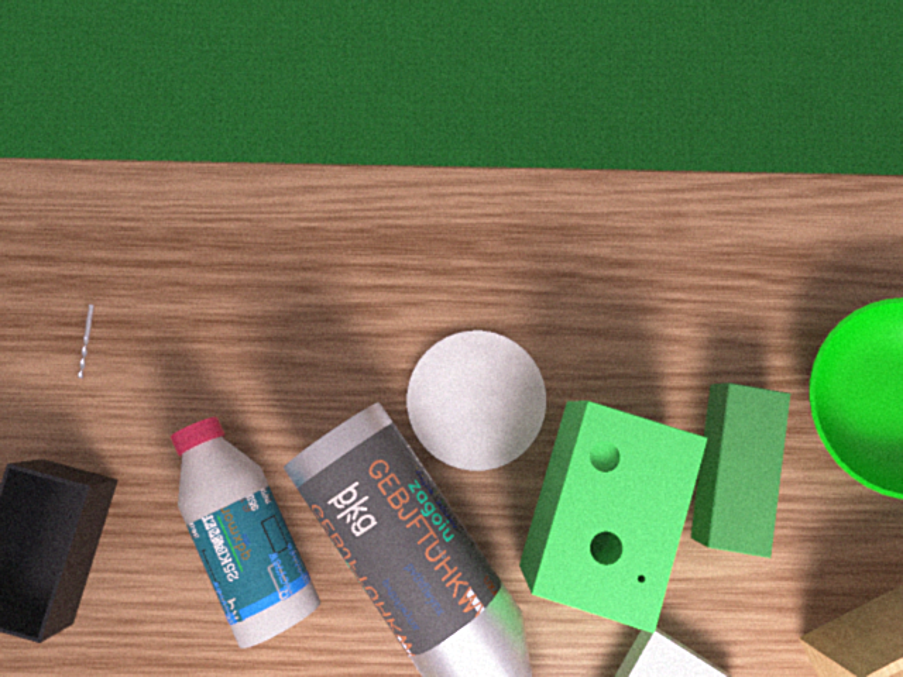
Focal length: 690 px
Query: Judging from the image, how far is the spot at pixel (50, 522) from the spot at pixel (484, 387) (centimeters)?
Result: 29.7 centimetres
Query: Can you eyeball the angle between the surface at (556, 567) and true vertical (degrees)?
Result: 90°
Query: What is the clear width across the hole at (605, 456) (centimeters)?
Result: 1.7 centimetres
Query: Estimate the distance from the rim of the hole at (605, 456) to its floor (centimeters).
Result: 0.5 centimetres
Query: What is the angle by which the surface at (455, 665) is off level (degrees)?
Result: 16°
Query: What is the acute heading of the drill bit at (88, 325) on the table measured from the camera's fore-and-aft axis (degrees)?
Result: 3°
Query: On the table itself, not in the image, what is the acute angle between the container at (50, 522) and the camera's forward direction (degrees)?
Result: 13°
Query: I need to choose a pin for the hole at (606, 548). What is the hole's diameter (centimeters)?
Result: 1.9 centimetres
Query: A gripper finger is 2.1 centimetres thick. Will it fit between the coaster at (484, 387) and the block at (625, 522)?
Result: no
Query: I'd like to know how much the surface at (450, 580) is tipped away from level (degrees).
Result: 24°
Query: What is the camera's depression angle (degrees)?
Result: 84°
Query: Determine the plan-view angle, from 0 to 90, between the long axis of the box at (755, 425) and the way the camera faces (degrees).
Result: 7°
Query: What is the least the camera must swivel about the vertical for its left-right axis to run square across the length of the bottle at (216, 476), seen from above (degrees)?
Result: 28°
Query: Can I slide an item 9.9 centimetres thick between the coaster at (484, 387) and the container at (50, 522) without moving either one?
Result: yes
